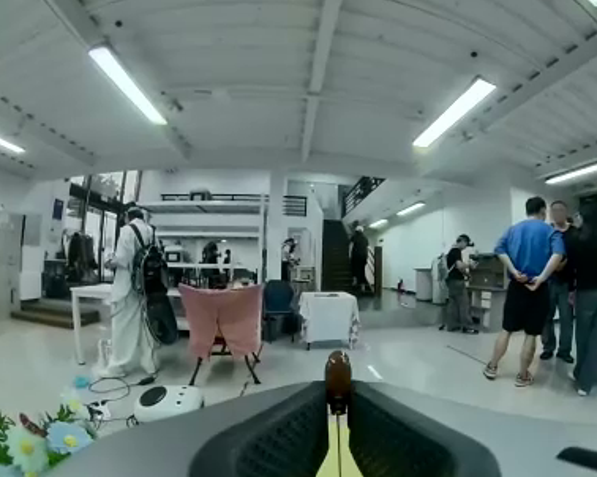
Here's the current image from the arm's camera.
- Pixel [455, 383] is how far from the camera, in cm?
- It's about 164.7 centimetres away.
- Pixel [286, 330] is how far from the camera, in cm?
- It's about 348.0 centimetres away.
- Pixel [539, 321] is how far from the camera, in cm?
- It's about 141.3 centimetres away.
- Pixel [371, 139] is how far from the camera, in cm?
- It's about 350.0 centimetres away.
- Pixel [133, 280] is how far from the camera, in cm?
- It's about 200.3 centimetres away.
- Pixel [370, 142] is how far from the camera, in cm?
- It's about 360.4 centimetres away.
